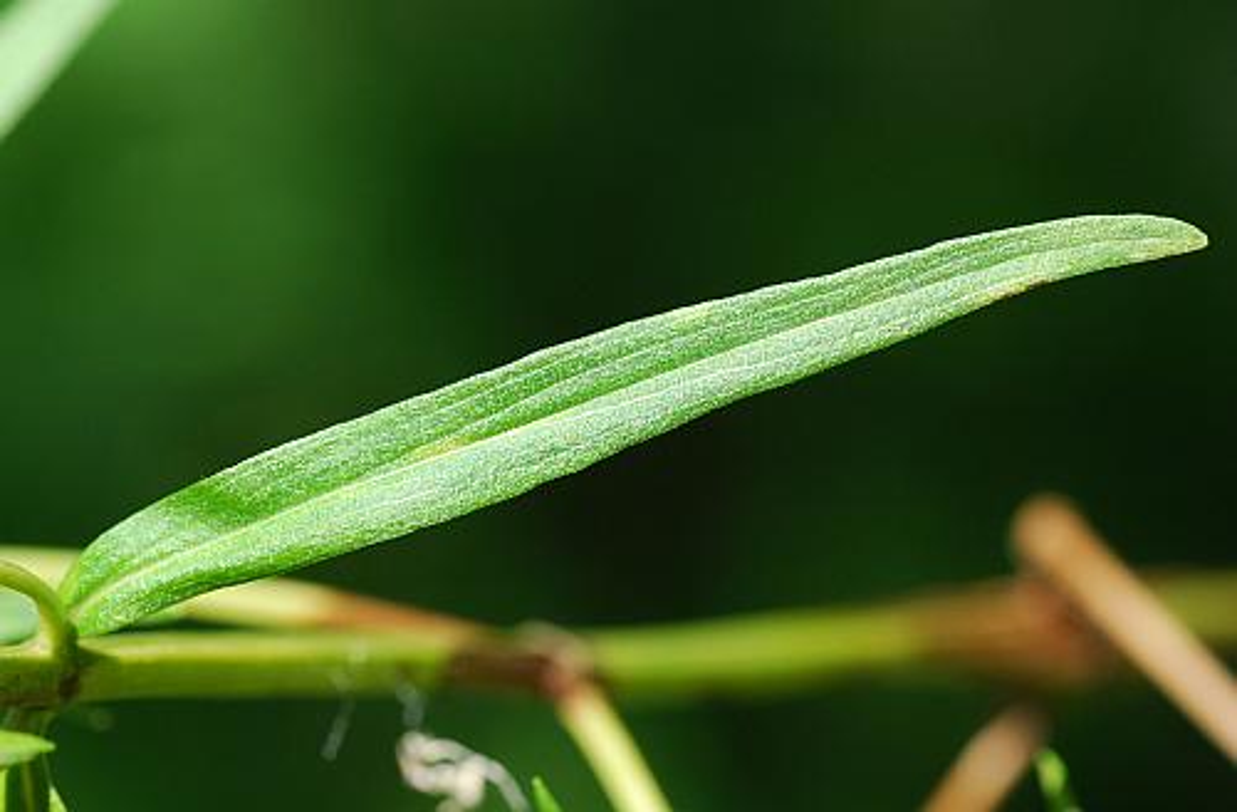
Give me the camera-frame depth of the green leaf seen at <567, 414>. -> 0.105 meters
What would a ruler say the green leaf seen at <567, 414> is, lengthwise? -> 0.040 meters
